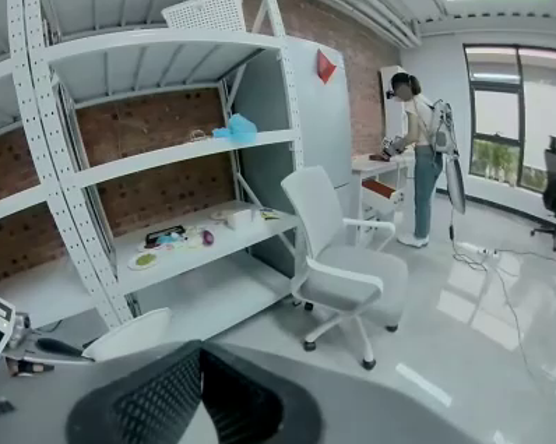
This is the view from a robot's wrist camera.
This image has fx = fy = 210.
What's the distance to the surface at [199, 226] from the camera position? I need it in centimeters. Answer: 102.4 centimeters
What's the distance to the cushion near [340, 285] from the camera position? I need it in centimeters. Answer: 89.8 centimeters
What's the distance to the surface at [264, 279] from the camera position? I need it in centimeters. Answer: 129.9 centimeters
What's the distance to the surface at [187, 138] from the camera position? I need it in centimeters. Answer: 123.4 centimeters
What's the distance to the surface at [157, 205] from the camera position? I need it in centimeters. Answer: 119.0 centimeters
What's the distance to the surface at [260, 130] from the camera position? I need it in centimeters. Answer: 121.6 centimeters
